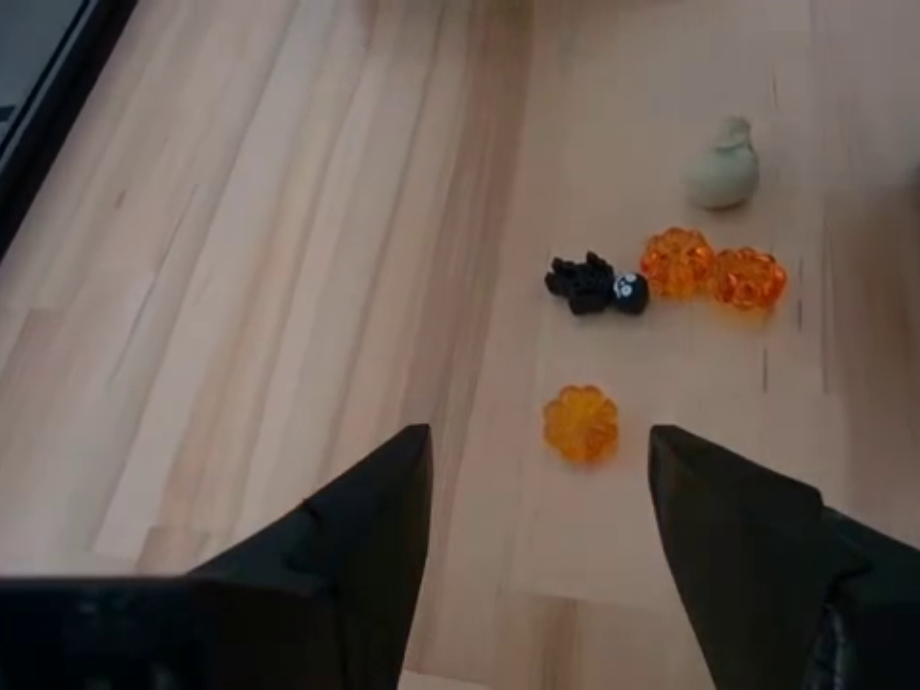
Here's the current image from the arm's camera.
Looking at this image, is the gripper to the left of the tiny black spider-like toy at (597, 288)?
Yep.
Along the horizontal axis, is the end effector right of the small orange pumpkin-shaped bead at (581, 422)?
Nope.
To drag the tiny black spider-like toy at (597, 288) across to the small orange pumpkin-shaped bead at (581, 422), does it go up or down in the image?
Down.
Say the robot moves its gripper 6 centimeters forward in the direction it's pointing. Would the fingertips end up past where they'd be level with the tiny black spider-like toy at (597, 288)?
Nope.
